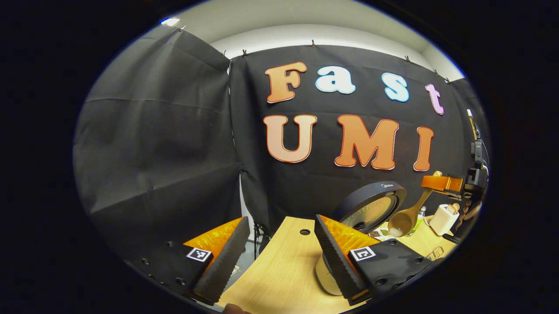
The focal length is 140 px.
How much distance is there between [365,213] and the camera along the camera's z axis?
0.972 feet

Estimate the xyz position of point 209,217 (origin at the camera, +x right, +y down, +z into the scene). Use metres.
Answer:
(-0.410, 0.385, 0.669)

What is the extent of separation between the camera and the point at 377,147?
0.629 m

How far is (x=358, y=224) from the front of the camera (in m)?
0.321

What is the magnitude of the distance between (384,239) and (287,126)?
0.907m

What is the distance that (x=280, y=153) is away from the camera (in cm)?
86.3

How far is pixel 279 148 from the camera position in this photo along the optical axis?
2.829ft

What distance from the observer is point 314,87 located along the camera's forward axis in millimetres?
706

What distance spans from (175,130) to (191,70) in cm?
41.8

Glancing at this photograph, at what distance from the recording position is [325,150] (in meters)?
0.743

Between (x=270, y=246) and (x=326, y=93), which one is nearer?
(x=270, y=246)

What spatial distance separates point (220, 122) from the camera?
805 mm

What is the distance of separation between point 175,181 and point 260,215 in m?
0.786

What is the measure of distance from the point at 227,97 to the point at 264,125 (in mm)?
380

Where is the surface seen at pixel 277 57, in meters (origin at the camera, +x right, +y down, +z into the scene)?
(-0.021, -0.823, 0.741)

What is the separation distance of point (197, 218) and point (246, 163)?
544 millimetres

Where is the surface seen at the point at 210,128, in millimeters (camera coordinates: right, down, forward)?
(-406, -201, 717)

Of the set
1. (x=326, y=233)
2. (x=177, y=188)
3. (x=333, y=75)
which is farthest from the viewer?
(x=333, y=75)

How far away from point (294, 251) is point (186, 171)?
645 mm

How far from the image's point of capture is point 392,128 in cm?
57.9

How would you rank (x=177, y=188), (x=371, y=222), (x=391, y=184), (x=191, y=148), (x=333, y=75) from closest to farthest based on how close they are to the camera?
(x=391, y=184) < (x=371, y=222) < (x=177, y=188) < (x=191, y=148) < (x=333, y=75)

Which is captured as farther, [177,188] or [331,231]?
[177,188]

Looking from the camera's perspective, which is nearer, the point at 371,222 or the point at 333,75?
the point at 371,222
